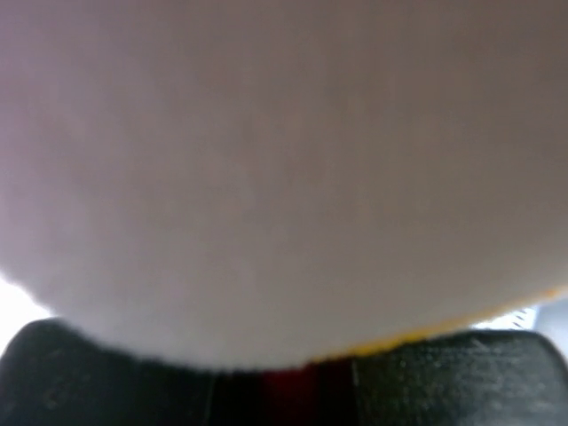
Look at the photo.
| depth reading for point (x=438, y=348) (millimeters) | 33 |
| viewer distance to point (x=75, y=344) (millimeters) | 33 |
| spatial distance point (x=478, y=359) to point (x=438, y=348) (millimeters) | 3 |
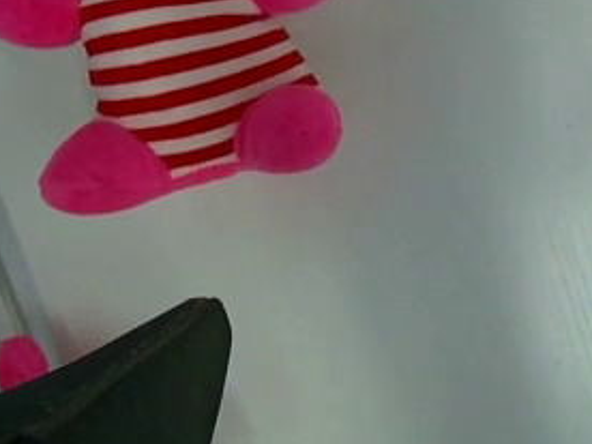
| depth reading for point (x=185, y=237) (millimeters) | 412 |
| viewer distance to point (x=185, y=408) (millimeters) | 134 |
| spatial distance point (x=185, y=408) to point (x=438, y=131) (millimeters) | 261 |
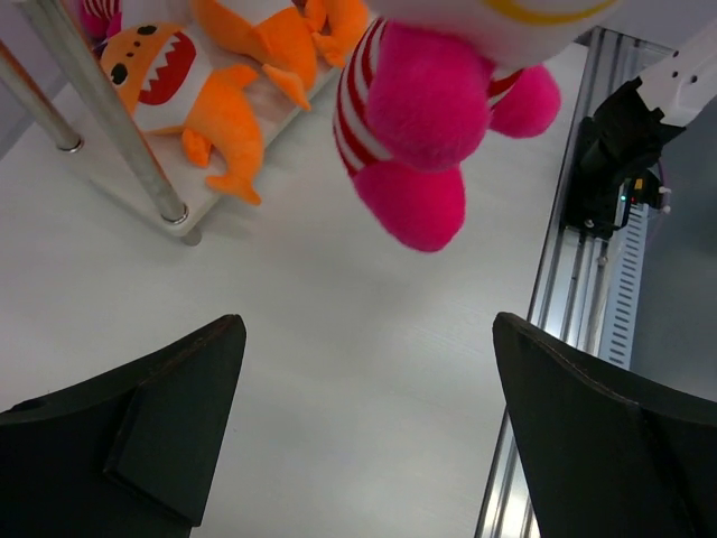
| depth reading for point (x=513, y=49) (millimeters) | 102 |
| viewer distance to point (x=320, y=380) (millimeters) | 492 |
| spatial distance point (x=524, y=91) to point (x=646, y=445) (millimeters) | 150 |
